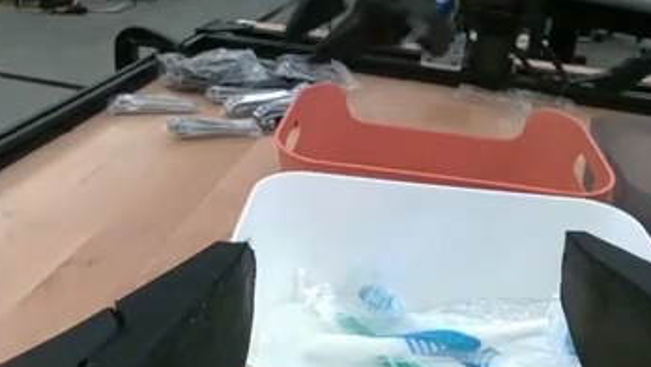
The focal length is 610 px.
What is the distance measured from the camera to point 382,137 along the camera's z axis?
46.5cm

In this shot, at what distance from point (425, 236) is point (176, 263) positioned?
15.7 centimetres

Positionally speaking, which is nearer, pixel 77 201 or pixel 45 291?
pixel 45 291

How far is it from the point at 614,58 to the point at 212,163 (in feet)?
2.30

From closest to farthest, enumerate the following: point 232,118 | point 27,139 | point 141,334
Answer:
point 141,334 → point 27,139 → point 232,118

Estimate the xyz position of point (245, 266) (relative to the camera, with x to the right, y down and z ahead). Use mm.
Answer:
(-12, 13, 97)

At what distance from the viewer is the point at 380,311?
1.141 ft

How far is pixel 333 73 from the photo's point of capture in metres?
0.70

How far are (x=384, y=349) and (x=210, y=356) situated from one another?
0.25 meters

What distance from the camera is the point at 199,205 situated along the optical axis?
0.45 m

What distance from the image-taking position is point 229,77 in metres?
0.65

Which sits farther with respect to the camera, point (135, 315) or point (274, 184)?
point (274, 184)

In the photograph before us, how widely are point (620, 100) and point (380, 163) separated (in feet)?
1.25

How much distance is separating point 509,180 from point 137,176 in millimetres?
289

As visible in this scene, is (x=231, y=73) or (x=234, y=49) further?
(x=234, y=49)

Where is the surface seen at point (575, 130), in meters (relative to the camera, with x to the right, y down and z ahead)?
(0.176, -0.038, 0.418)

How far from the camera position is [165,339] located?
0.227ft

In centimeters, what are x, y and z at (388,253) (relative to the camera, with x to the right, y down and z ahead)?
(3.6, 3.9, 34.4)

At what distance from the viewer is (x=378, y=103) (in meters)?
0.66

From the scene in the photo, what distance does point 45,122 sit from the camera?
519 millimetres

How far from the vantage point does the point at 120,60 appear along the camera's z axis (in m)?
0.73

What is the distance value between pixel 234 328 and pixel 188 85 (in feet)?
1.92

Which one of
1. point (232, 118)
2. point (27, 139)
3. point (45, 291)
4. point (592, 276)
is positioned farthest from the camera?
point (232, 118)
